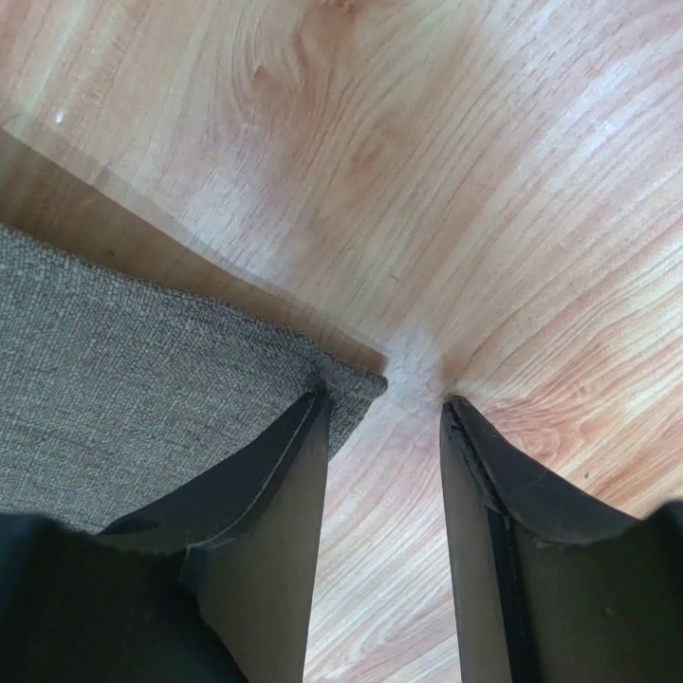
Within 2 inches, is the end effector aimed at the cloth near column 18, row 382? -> No
